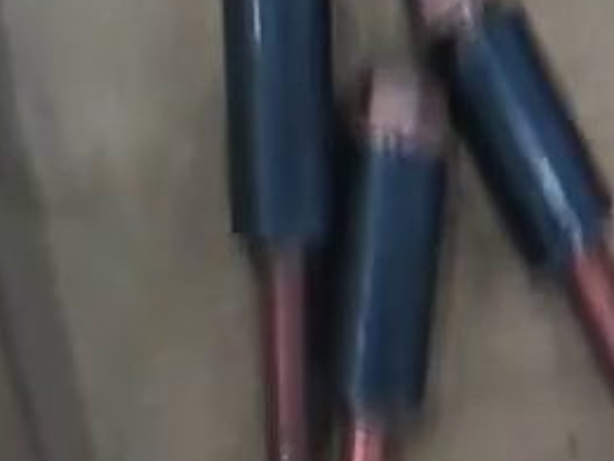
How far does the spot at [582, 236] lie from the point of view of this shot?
16.7 cm
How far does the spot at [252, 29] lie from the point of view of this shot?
15.8 cm
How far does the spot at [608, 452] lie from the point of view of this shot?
18.4 cm
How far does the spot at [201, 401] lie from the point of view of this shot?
17.0 cm
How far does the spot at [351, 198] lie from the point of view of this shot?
16.3 cm
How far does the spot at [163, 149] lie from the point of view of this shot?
16.7 cm
